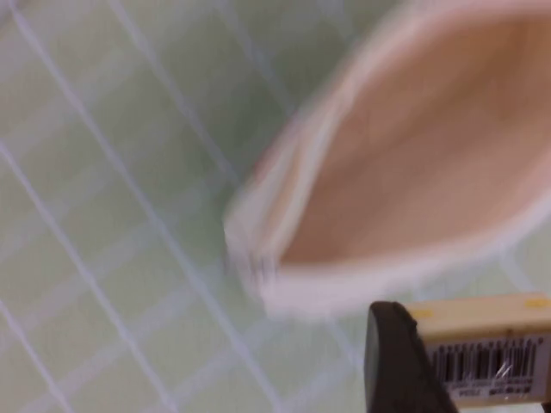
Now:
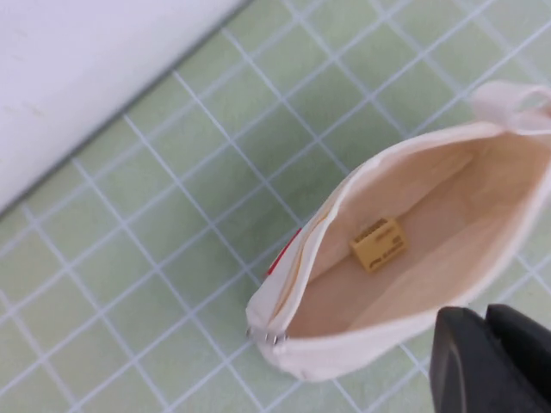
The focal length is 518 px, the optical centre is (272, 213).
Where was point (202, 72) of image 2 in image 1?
out of view
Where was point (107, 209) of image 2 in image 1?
[60, 87]
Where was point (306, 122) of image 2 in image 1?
out of view
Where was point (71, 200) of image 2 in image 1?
[14, 72]
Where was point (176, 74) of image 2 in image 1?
out of view
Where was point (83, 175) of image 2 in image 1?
[30, 42]
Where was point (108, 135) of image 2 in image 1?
out of view
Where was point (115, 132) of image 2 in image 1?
out of view
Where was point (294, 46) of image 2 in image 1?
out of view
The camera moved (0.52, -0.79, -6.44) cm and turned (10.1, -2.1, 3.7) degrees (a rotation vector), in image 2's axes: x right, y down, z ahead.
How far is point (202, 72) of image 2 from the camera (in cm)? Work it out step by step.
Match in image 1: out of view, so can't triangulate
Depth by eye ≈ 40.8 cm
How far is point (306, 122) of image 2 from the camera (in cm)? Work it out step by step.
Match in image 1: out of view, so can't triangulate
Depth by eye ≈ 40.1 cm
